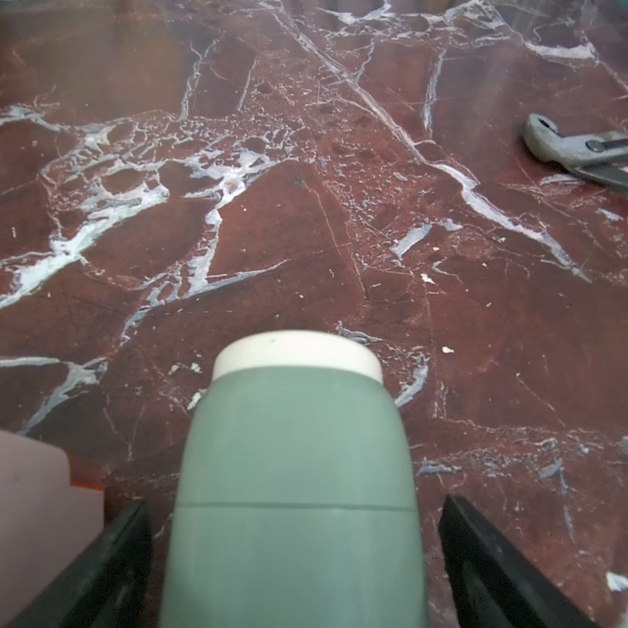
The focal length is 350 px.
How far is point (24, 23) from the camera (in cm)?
30.4
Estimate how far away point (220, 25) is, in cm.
31.5
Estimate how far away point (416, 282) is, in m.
0.20
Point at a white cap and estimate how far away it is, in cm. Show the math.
Location: (313, 347)
Opposite edges: (217, 355), (375, 357)
Apparent size = sqrt((375 - 217)**2 + (357 - 355)**2) = 158 px
Actual size ~ 4.2 cm
Distance = focal length * actual size / apparent size = 350 * 4.2 / 158 = 9.3 cm
